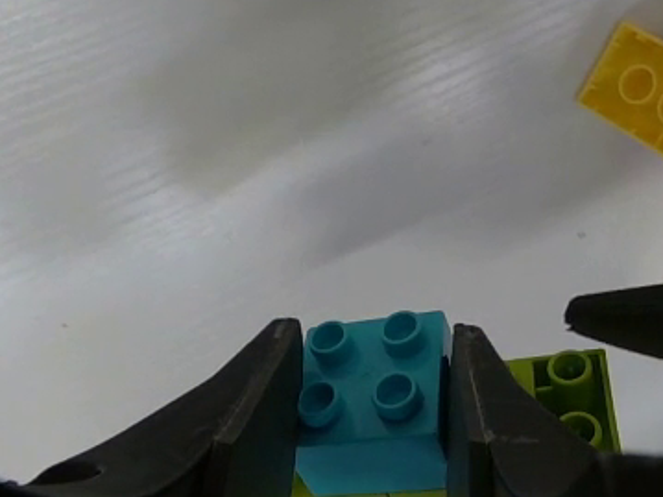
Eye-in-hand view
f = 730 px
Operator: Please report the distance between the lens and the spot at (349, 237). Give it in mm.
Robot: 259 mm
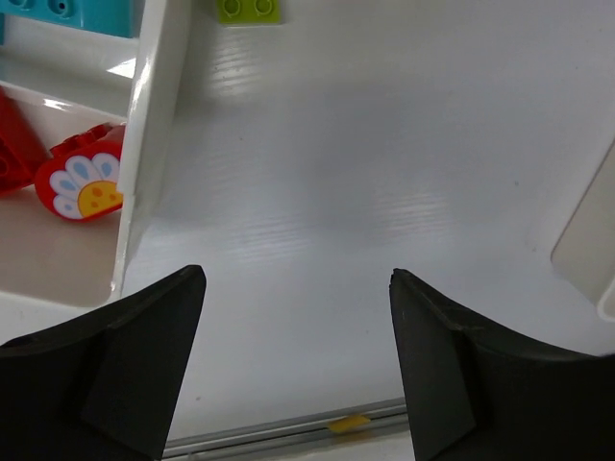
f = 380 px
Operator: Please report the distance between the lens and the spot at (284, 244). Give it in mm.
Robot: 272 mm
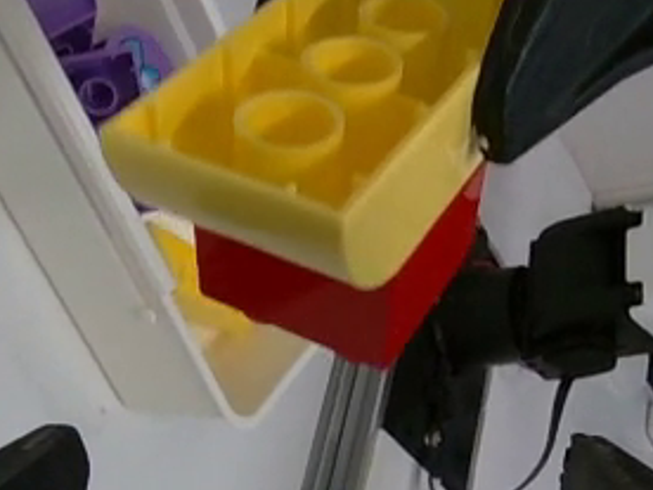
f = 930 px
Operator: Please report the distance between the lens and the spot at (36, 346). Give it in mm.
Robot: 358 mm
